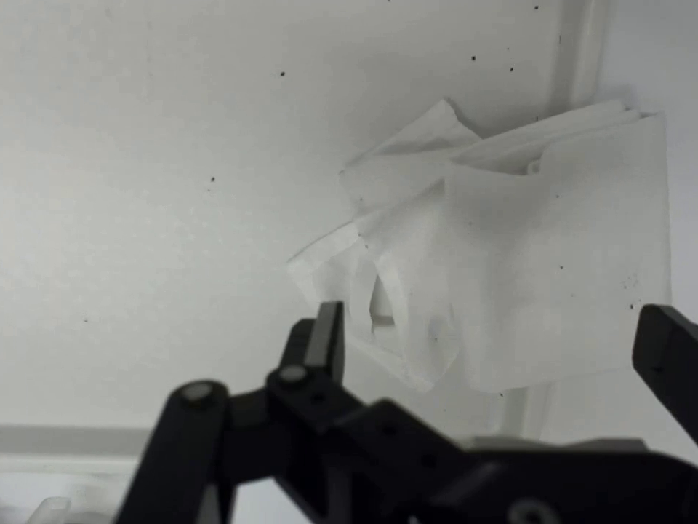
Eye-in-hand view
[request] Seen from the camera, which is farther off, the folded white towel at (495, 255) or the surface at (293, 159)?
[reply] the surface at (293, 159)
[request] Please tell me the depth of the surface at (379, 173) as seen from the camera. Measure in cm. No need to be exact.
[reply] 28 centimetres
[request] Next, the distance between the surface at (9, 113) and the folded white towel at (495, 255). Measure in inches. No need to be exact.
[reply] 11 inches
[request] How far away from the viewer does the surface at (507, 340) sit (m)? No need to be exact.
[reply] 0.29 metres
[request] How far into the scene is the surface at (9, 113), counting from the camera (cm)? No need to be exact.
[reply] 31 centimetres
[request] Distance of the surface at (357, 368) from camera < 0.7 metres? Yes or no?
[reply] yes
